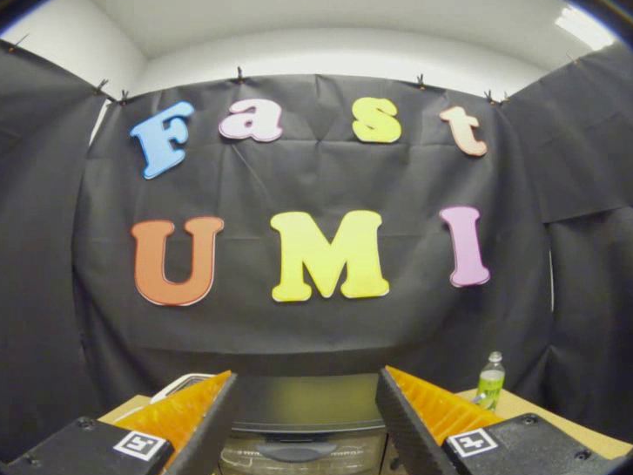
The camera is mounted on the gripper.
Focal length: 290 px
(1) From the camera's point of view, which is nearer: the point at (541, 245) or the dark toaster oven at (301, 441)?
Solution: the dark toaster oven at (301, 441)
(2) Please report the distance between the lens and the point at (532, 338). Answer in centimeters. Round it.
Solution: 78 cm
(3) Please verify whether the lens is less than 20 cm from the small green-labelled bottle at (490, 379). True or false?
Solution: false
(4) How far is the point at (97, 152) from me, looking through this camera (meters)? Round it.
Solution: 0.88 m
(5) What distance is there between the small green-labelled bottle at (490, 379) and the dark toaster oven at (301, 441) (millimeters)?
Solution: 435 mm
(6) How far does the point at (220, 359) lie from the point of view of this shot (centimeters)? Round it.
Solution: 69 cm
